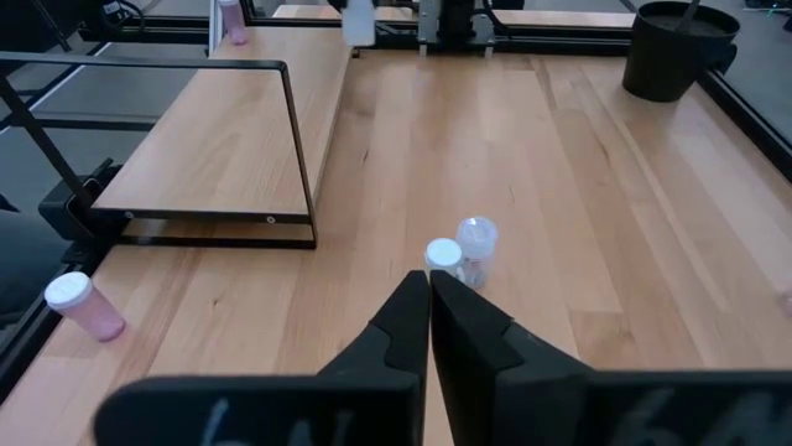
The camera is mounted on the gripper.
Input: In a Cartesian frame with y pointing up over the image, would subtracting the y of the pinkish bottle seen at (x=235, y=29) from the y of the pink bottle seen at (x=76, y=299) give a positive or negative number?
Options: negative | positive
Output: negative
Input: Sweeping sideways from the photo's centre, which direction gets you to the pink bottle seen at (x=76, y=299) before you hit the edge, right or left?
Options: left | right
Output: left
